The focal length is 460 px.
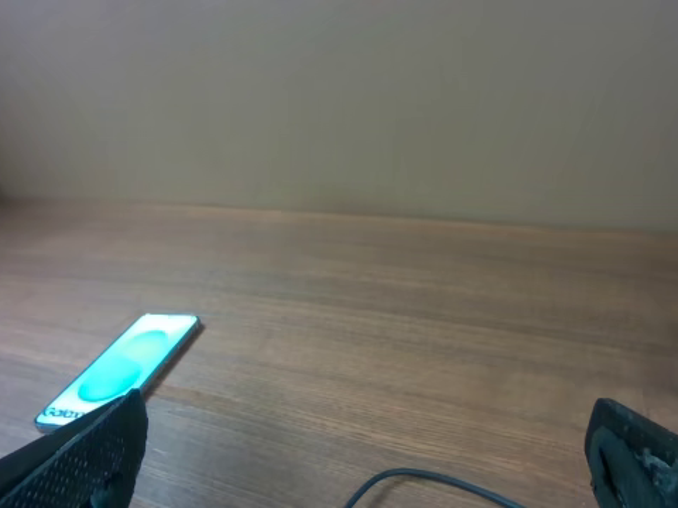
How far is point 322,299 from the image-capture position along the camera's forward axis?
48.4 centimetres

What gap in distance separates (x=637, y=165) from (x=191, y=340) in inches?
20.64

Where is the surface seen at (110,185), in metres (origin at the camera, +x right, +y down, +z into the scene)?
(-0.406, -0.123, 0.842)

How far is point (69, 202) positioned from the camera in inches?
34.44

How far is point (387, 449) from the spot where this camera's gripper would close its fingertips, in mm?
237

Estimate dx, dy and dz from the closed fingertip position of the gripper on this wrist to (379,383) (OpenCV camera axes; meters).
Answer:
(0.027, 0.069, 0.271)

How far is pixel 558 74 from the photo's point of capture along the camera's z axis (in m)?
0.495

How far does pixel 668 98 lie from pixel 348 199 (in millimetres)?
408

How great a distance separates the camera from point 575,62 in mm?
484

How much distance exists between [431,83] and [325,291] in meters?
0.284

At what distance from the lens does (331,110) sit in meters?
0.618

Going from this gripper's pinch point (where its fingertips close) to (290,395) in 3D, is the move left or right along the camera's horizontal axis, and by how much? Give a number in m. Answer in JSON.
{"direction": "left", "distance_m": 0.043}

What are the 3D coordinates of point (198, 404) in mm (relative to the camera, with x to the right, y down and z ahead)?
(-110, 119, 368)

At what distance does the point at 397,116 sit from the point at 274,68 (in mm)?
180

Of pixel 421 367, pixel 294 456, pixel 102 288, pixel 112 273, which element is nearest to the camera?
pixel 294 456

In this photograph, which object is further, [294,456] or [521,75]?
[521,75]

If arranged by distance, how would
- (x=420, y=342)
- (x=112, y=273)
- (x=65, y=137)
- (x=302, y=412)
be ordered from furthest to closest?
(x=65, y=137) > (x=112, y=273) > (x=420, y=342) > (x=302, y=412)

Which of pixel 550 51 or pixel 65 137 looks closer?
pixel 550 51

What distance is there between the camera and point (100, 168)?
32.74 inches

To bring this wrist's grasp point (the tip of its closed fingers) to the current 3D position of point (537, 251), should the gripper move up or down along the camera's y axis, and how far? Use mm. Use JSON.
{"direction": "up", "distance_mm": 37}

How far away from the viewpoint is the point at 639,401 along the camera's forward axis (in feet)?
1.034

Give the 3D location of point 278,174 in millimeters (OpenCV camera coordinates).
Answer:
(-89, -120, 698)

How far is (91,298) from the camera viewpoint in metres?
0.541

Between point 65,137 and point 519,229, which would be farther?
point 65,137

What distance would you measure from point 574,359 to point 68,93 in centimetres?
83.5

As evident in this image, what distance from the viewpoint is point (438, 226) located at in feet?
1.997

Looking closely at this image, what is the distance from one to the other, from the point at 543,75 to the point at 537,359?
327 mm
